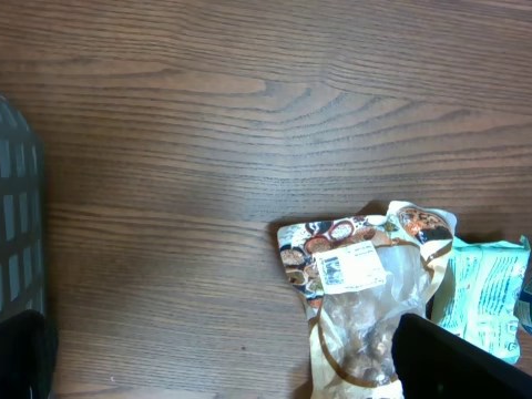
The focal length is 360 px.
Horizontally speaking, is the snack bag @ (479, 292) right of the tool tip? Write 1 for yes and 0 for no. 1
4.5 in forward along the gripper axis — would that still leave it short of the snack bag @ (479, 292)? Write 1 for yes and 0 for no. 1
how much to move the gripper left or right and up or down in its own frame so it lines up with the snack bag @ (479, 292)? right 8.6 in, down 5.2 in
